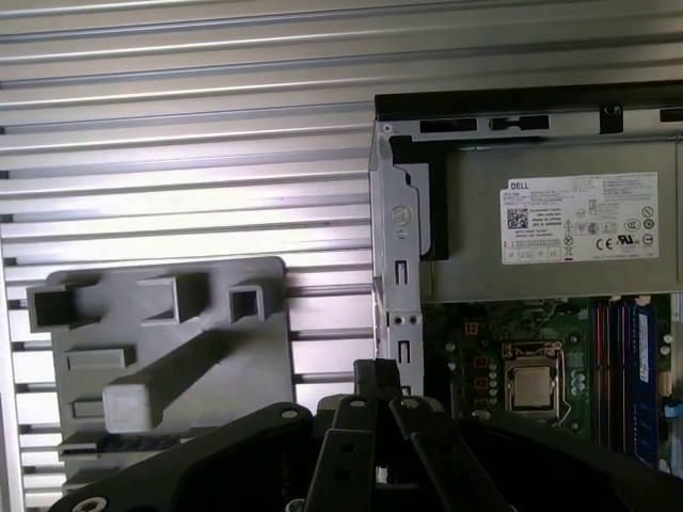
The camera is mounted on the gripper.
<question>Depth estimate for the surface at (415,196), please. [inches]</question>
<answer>7.8 inches</answer>
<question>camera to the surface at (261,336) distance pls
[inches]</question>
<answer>14.7 inches</answer>
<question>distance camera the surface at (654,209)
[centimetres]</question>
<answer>20.7 centimetres</answer>
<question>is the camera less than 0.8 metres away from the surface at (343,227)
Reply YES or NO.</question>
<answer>YES</answer>
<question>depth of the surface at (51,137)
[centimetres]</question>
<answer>37.8 centimetres</answer>
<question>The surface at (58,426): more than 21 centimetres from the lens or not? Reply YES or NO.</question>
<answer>YES</answer>
